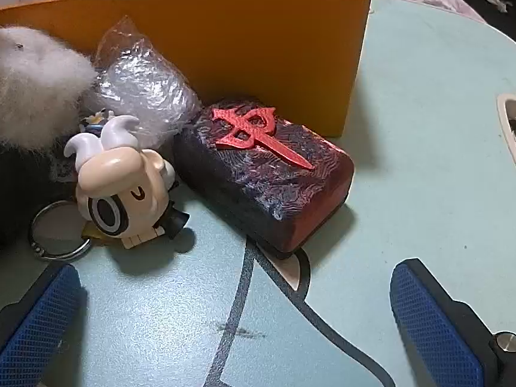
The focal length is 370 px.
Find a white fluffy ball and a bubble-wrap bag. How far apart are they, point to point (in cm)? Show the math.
White fluffy ball: at (26, 87), depth ≈ 11.2 cm
Bubble-wrap bag: at (140, 81), depth ≈ 13.5 cm
Difference across the image ≈ 3.6 cm
Depth difference = 13.5 - 11.2 = 2.3 cm
Straight-line distance = √(difference across the image² + depth difference²) = √(3.6² + 2.3²) = 4.3 cm
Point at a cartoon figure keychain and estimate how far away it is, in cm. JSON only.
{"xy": [122, 188], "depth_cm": 10.7}
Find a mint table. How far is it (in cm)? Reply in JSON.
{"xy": [445, 170], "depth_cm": 16.2}
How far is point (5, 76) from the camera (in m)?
0.107
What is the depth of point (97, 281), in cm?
12.2
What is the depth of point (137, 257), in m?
0.130
